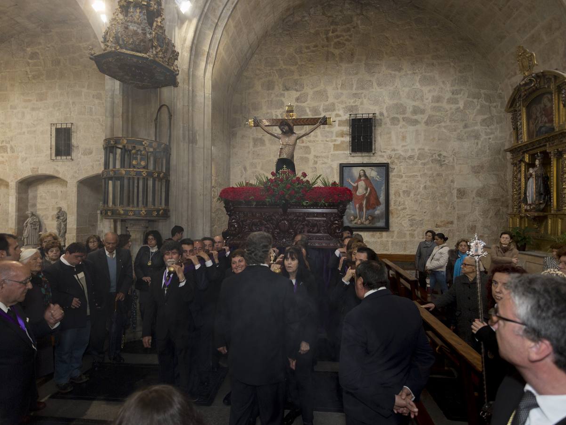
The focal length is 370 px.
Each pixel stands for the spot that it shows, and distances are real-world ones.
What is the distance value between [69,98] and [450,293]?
11.6 meters

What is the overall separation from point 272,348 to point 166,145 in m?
4.53

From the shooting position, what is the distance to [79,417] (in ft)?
11.2

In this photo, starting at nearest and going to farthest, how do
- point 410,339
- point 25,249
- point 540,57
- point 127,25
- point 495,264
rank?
point 410,339 < point 495,264 < point 25,249 < point 127,25 < point 540,57

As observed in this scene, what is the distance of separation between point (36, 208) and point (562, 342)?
13341mm

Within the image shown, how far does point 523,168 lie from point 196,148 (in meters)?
8.06

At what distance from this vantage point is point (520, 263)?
319 inches

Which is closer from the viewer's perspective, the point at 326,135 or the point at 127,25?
the point at 127,25

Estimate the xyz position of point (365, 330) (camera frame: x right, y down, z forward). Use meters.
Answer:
(0.48, 0.69, 2.14)

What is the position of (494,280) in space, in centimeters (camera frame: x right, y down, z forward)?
(158, 51, 274)

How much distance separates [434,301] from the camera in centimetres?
410

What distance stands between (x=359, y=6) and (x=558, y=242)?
323 inches

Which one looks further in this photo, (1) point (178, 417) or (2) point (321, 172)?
(2) point (321, 172)

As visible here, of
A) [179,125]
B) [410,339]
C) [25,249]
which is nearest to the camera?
[410,339]

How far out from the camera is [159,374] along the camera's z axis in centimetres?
385

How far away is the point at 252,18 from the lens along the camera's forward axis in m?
9.30

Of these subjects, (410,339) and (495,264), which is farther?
(495,264)

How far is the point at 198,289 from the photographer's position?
4.00 m

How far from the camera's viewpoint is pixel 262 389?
2600 mm

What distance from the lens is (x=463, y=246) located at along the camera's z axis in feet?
19.5

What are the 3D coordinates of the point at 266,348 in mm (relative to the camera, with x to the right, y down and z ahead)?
(-113, 953, 2590)

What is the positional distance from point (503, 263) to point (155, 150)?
16.5ft

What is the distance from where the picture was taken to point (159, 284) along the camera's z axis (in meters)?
3.74
